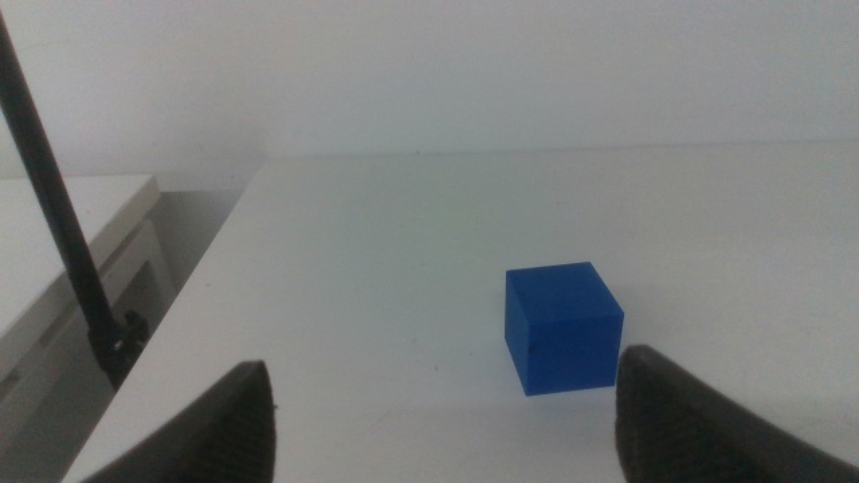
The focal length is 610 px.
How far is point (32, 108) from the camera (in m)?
0.403
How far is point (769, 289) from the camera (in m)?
0.406
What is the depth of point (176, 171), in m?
0.667
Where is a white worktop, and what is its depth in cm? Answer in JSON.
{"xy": [404, 216], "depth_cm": 52.6}
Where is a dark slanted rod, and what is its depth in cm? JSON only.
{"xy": [61, 228], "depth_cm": 43.7}
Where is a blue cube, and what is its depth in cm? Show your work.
Position in the image: (564, 326)
Opposite edges: (558, 266), (571, 390)
Apparent size = √((571 − 558)² + (390 − 266)²) = 125 px
Real size ≈ 6.9 cm
Distance from the camera = focal length × real size ÷ apparent size = 610 × 6.9 ÷ 125 = 33.7 cm
